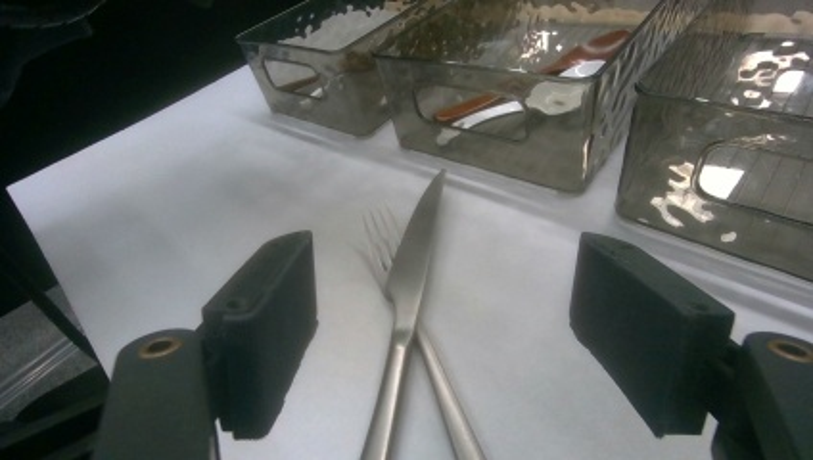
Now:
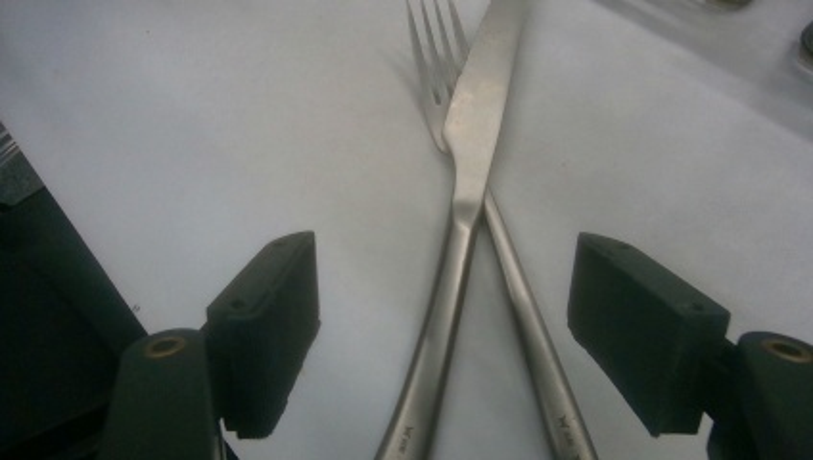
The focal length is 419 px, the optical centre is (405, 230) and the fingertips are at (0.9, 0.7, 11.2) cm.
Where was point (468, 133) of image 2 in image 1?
[404, 284]
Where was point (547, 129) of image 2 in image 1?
[461, 278]
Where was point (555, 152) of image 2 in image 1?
[467, 292]
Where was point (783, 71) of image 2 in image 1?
[613, 227]
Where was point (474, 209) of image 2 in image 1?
[408, 334]
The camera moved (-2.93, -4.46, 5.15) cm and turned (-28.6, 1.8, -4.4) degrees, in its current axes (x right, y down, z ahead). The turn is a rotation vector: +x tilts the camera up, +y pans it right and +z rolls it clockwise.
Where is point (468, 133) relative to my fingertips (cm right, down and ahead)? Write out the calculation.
Same point in image 1: (404, 284)
Lens distortion: small
Without the rotation = (404, 284) rotated by (28.6, -1.8, 4.4) degrees = (394, 66)
Parallax in x = 394 − 468 = -74 px
Pixels from centre = 394 − 405 = -11 px
Depth = (focal length × move right − pixels from centre × move ahead) ÷ parallax = (419 × (-2.93) − (-11) × 5.15) ÷ (-74) = (-1227.67 − (-56.65)) ÷ (-74) = -1171.02 ÷ (-74) = 15.8 cm
Right of the camera = (x − centre x) × depth ÷ focal length = (468 − 405) × 15.8 ÷ 419 = 2.4 cm
Down from the camera = (y − centre y) × depth ÷ focal length = (133 − 230) × 15.8 ÷ 419 = -3.7 cm
Offset = (right, down, depth) − fingertips = (2.4, -3.7, 15.8) − (0.9, 0.7, 11.2) = (1.5, -4.4, 4.6) cm
Between the fingers? no
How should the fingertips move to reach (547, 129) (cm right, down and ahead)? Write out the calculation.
Same point in image 1: (461, 278)
Lens distortion: small
Without the rotation = (461, 278) rotated by (28.6, -1.8, 4.4) degrees = (455, 65)
Parallax in x = 455 − 547 = -92 px
Pixels from centre = 455 − 405 = 50 px
Depth = (focal length × move right − pixels from centre × move ahead) ÷ parallax = (419 × (-2.93) − 50 × 5.15) ÷ (-92) = (-1227.67 − 257.5) ÷ (-92) = -1485.17 ÷ (-92) = 16.1 cm
Right of the camera = (x − centre x) × depth ÷ focal length = (547 − 405) × 16.1 ÷ 419 = 5.5 cm
Down from the camera = (y − centre y) × depth ÷ focal length = (129 − 230) × 16.1 ÷ 419 = -3.9 cm
Offset = (right, down, depth) − fingertips = (5.5, -3.9, 16.1) − (0.9, 0.7, 11.2) = (4.6, -4.6, 4.9) cm
Between the fingers? no
